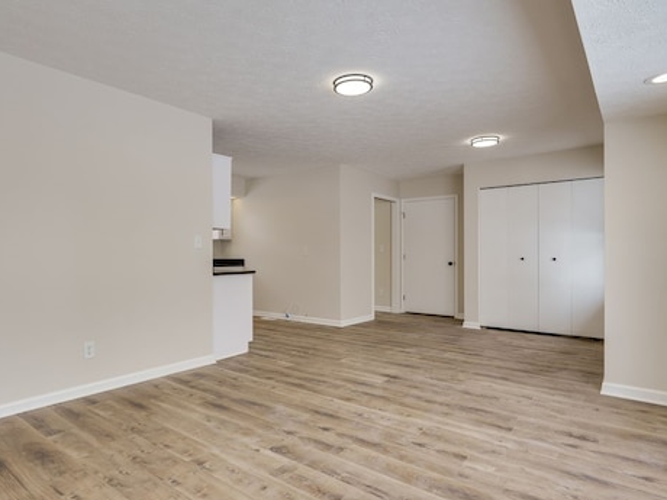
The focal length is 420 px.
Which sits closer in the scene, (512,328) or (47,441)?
(47,441)

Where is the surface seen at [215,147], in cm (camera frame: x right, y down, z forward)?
(-149, -129, 511)

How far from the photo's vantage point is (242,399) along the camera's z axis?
3095 mm

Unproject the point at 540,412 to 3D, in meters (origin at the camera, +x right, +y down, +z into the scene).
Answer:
(1.41, 1.12, 3.02)

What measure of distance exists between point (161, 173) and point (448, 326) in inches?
182

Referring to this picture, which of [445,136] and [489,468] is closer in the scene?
[489,468]

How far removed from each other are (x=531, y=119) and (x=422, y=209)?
327cm

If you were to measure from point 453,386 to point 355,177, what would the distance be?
380 cm

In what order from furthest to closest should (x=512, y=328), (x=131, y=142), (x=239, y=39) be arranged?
(x=512, y=328) > (x=131, y=142) > (x=239, y=39)

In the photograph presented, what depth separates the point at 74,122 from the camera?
2.98m

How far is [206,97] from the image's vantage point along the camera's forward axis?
346 cm

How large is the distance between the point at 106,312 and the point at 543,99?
158 inches

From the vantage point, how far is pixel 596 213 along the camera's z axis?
557 cm

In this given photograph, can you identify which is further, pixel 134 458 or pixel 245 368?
pixel 245 368

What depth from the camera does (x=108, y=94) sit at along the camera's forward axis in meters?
3.18

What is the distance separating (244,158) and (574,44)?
4079 mm

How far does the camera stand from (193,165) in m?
3.87

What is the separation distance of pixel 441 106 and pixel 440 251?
3.80 metres

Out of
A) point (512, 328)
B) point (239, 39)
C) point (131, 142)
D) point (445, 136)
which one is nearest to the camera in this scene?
point (239, 39)

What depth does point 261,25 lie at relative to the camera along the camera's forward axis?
7.81 feet

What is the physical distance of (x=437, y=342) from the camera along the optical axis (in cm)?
523

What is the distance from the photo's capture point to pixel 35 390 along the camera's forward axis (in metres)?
2.75

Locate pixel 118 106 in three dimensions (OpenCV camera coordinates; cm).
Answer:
(-176, -117, 325)
